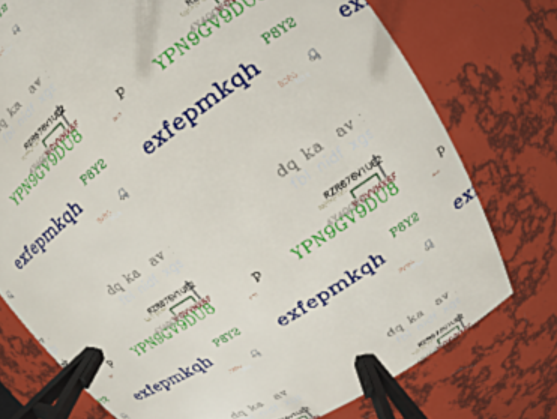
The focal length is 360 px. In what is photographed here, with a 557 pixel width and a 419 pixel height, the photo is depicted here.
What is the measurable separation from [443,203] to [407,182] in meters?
0.02

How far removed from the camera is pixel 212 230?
0.434ft

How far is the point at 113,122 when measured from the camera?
12.0cm

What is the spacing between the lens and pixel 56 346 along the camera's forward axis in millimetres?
145

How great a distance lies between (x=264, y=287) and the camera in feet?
0.46

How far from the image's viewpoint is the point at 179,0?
0.11 meters

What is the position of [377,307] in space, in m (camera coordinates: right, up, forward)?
(0.042, -0.042, 0.144)

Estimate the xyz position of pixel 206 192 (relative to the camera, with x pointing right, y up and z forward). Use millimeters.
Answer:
(-26, 6, 128)

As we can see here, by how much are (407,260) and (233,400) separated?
0.342 ft

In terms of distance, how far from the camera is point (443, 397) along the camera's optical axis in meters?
0.16

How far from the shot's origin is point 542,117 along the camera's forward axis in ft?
0.41

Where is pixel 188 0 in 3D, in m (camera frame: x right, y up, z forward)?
(-0.032, 0.075, 0.110)

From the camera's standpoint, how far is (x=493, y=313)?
0.493 feet

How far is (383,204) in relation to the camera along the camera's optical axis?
0.13m
